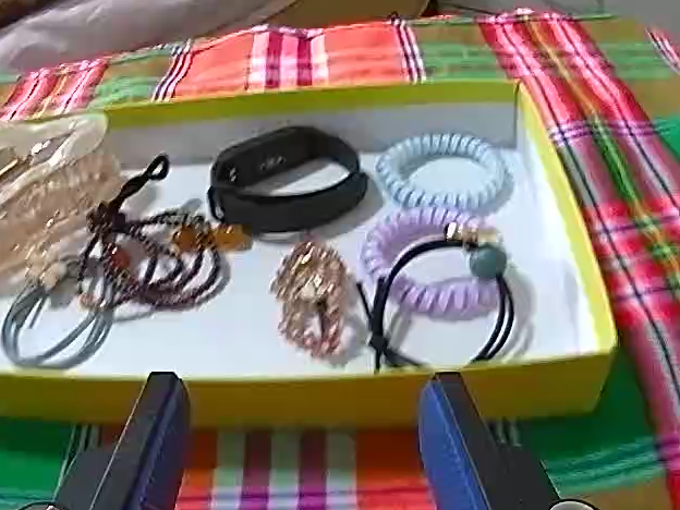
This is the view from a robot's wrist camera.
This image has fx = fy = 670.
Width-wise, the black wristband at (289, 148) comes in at 0.07 m.
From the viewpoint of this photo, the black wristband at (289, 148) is 0.30 m away.
